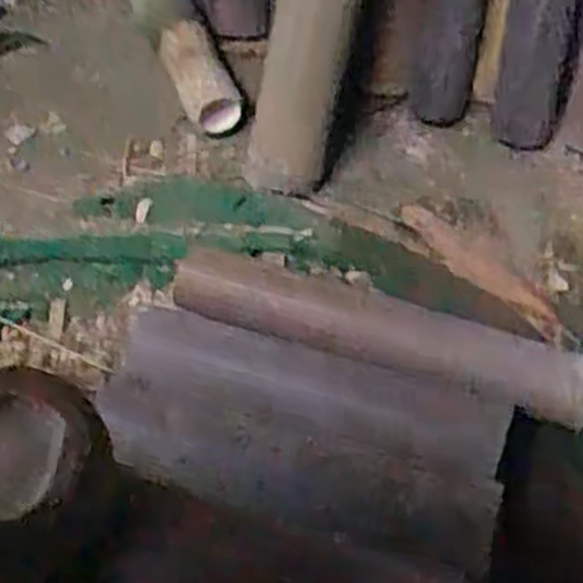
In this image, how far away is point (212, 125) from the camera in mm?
1016

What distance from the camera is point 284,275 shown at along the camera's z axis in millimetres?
867

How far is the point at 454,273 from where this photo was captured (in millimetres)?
923

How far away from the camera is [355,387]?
834 mm

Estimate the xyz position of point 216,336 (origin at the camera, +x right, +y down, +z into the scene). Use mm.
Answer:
(-71, 42, 876)

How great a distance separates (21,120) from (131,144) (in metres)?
0.14

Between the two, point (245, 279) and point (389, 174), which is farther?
point (389, 174)

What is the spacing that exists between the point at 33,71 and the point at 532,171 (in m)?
0.60

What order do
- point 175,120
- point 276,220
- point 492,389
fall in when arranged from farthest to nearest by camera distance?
point 175,120 > point 276,220 > point 492,389

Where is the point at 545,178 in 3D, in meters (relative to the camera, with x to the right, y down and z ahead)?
(0.276, -0.123, 1.007)

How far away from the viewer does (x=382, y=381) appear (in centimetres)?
82.8

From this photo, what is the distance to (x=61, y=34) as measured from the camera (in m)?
1.16

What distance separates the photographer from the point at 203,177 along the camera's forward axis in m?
1.02

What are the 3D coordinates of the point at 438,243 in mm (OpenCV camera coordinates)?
(150, -48, 944)

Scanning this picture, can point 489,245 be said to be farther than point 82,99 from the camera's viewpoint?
No

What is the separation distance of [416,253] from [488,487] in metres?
0.26

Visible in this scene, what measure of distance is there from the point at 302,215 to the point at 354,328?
0.15 m

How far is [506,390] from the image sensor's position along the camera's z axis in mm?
796

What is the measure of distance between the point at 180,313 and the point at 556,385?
34.9cm

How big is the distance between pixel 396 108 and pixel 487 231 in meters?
0.17

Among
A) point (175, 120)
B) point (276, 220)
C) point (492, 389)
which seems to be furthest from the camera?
point (175, 120)

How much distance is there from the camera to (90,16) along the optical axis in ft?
3.79

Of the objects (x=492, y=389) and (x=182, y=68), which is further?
(x=182, y=68)
